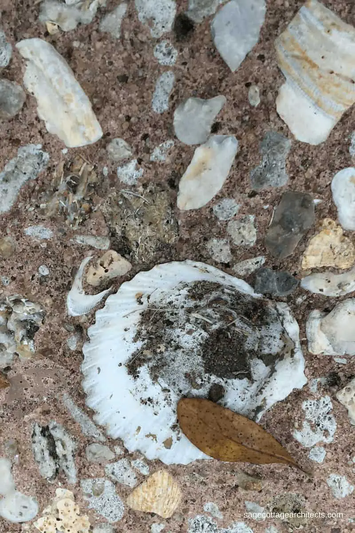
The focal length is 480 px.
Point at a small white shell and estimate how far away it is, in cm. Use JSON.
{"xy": [79, 296], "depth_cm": 17.7}
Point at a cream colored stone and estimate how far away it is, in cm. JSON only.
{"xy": [58, 95], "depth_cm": 15.5}
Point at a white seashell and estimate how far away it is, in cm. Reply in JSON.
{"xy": [166, 390], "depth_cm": 19.2}
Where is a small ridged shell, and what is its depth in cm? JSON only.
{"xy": [156, 495], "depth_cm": 18.9}
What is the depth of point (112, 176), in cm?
16.3
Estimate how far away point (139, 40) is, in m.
0.152
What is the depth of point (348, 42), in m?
0.147
